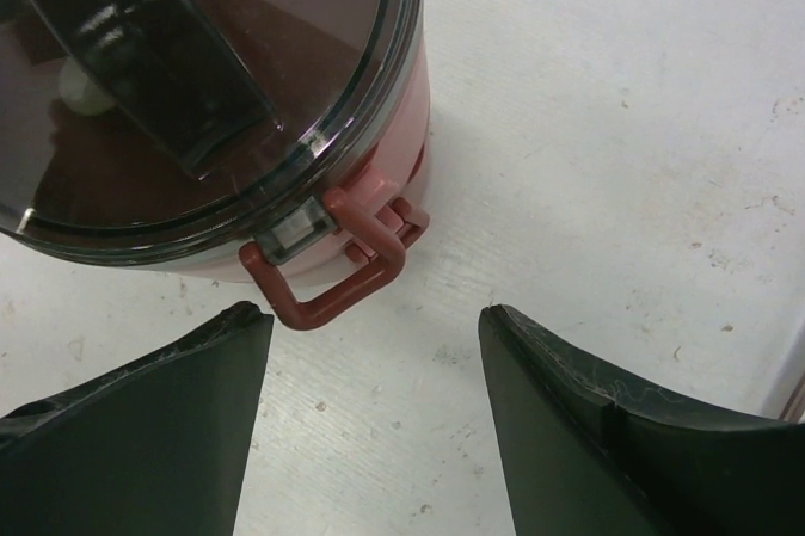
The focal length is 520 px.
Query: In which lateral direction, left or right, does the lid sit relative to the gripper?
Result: Left, I think.
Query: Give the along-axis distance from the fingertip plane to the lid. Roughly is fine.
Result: 31 millimetres along the approach axis.
